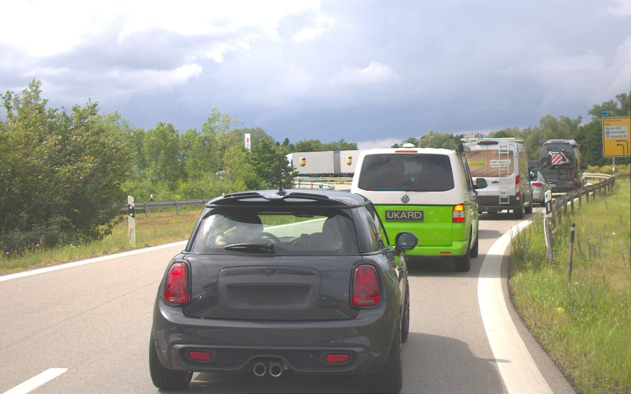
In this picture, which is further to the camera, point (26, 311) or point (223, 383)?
point (26, 311)

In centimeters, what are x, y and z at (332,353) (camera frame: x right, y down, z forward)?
(12, 102, 717)

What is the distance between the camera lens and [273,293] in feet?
24.4

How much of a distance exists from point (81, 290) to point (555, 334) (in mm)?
6868

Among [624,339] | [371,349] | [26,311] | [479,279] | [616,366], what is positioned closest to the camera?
[371,349]

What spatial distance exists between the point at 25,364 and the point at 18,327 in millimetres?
2336

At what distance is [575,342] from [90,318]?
510 cm

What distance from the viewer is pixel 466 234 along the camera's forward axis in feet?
54.8

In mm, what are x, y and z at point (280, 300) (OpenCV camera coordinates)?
(-219, 703, 7404)

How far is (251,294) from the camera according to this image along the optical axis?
7334 millimetres

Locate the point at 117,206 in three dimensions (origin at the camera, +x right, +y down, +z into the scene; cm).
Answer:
(-575, 40, 3306)

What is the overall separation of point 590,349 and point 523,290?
5.10m

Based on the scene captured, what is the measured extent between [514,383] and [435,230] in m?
8.40

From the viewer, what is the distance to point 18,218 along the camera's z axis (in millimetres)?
33062

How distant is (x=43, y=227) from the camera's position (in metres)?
30.9

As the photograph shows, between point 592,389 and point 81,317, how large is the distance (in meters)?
6.09

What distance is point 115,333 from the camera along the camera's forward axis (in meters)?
11.0

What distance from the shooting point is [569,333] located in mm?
10788

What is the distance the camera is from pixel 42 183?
97.0 ft

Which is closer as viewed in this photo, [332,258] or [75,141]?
[332,258]

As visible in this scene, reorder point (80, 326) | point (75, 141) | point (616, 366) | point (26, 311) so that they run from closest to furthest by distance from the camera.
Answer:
point (616, 366) → point (80, 326) → point (26, 311) → point (75, 141)

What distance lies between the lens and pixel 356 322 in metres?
7.20

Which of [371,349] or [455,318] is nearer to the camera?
[371,349]
